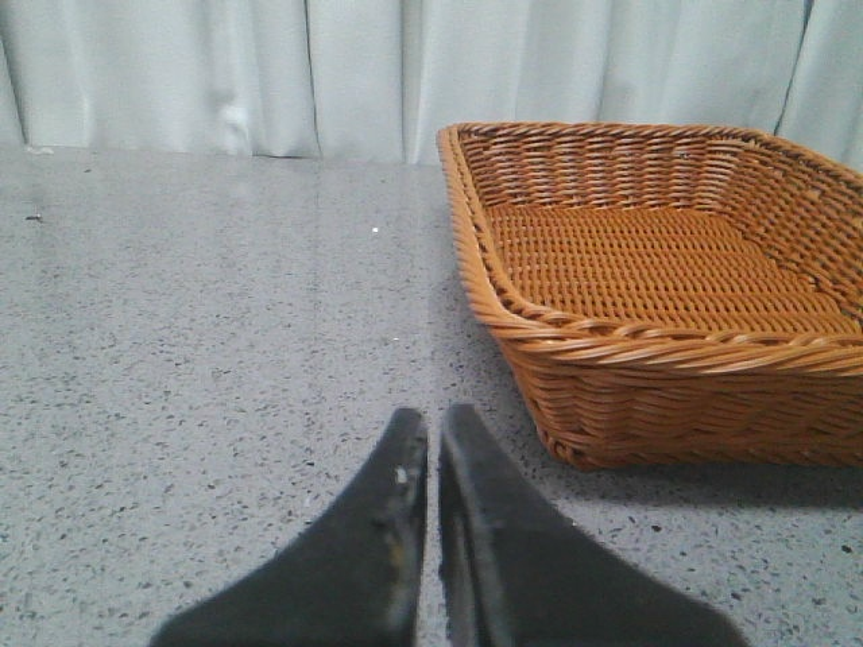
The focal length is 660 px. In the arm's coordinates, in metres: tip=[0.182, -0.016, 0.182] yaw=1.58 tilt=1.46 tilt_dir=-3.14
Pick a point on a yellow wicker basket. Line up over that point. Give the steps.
Yellow wicker basket: pixel (664, 275)
Going straight down, the gripper lands: below the image
Error right in the image ≈ 0.140 m
Error up in the image ≈ 0.250 m
Image right, in the arm's axes = (cos(yaw), sin(yaw)) = (cos(1.58), sin(1.58)) = (-0.009, 1.000)
Image up, in the arm's axes = (-sin(yaw), cos(yaw)) = (-1.000, -0.009)
Move = error right × image right + error up × image up = 0.140 × (-0.009, 1.000) + 0.250 × (-1.000, -0.009) = (-0.251, 0.138) m
Target = tip + move = (0.182, -0.016) + (-0.251, 0.138) = (-0.069, 0.122) m
Length of the move = √((-0.251)² + 0.138²) = 0.286 m
Lined up already (within 0.02 m)? 0.286 ≥ 0.02, so no
